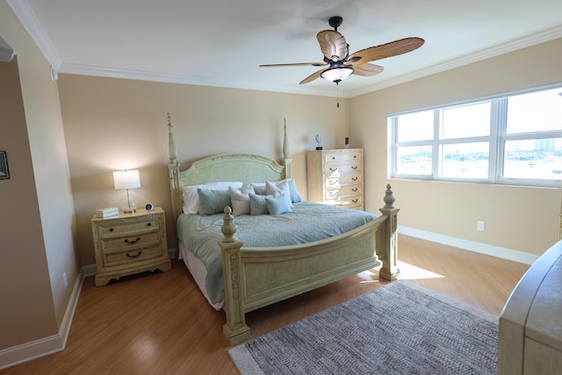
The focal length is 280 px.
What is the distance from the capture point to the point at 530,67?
9.90ft

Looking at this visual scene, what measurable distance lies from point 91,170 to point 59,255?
4.33 ft

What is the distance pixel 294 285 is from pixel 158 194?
7.56 ft

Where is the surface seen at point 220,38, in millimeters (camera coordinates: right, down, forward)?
(-568, -1402, 2613)

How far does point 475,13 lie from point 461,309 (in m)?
2.48

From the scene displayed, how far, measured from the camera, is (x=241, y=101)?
4182 mm

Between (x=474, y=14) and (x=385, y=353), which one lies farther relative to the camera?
(x=474, y=14)

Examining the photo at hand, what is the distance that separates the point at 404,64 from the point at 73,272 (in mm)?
4559

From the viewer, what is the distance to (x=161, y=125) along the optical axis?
364cm

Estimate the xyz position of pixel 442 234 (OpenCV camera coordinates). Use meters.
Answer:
(2.33, 0.69, 4.05)

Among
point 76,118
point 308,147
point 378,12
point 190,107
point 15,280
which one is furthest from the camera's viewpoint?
point 308,147

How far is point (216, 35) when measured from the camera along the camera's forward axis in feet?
8.36

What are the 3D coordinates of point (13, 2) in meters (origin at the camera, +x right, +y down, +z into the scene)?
(-1.73, -1.20, 1.77)

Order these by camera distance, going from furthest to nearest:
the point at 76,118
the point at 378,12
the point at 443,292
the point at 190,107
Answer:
the point at 190,107 > the point at 76,118 > the point at 443,292 > the point at 378,12

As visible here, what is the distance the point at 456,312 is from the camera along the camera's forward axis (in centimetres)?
232

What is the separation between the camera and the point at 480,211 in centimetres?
361

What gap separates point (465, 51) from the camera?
3314 millimetres

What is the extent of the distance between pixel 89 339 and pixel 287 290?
1573 mm

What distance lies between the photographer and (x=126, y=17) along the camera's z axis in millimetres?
2150

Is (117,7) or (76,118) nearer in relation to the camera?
(117,7)

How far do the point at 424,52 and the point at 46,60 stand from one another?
3.95m

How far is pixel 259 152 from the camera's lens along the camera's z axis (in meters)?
4.39

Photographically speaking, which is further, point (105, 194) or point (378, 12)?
point (105, 194)
